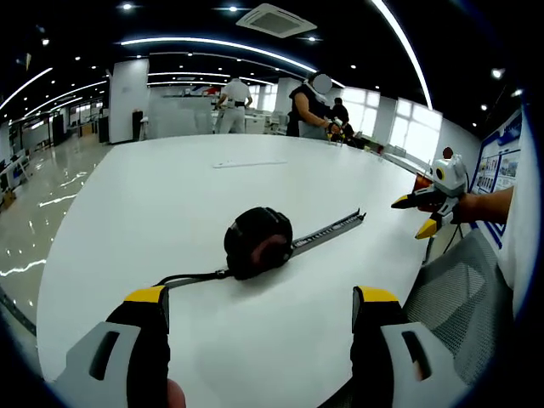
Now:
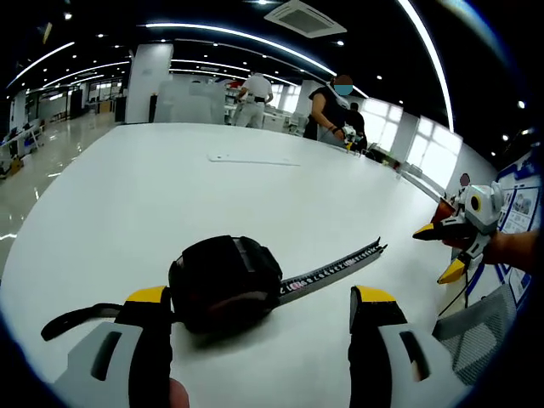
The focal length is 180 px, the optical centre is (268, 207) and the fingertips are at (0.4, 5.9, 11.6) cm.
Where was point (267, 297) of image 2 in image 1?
[286, 242]
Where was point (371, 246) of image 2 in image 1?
[353, 215]
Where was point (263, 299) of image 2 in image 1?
[283, 244]
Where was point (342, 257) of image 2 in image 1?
[331, 224]
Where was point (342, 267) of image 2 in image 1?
[331, 230]
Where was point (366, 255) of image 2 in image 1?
[349, 221]
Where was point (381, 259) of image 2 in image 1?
[362, 225]
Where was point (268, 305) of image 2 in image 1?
[287, 250]
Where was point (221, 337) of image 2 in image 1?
[254, 284]
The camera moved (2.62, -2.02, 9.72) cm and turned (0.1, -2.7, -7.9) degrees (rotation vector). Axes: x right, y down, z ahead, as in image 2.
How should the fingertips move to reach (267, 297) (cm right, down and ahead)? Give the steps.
Match in image 1: (286, 242)
Lens distortion: too large to triangulate
Depth ~ 12.2 cm
Right of the camera ~ -0.1 cm
Down from the camera ~ 6.7 cm
From the fingertips = (right, down, depth) - fingertips = (-0.1, 6.7, 12.2) - (0.4, 5.9, 11.6) = (-0.5, 0.8, 0.6) cm
Would closing now pinch that exact spot? maybe
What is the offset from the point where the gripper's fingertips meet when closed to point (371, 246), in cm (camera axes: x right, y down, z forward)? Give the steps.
Match in image 1: (353, 215)
Lens distortion: too large to triangulate
Depth ~ 28.0 cm
Right of the camera ~ 18.7 cm
Down from the camera ~ 7.0 cm
From the fingertips = (right, down, depth) - fingertips = (18.7, 7.0, 28.0) - (0.4, 5.9, 11.6) = (18.3, 1.1, 16.4) cm
Would closing now pinch that exact spot? no
